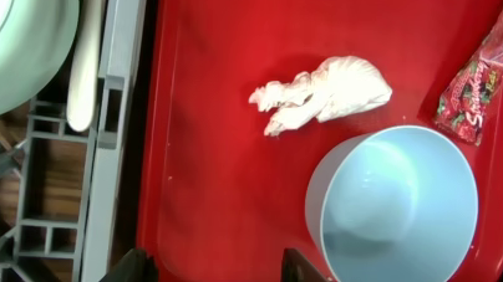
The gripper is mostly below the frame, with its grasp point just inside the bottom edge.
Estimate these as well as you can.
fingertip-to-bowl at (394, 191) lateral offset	0.13 m to the right
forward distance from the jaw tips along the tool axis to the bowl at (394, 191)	0.18 m
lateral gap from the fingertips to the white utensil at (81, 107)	0.07 m to the left
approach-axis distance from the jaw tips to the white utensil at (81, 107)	0.12 m
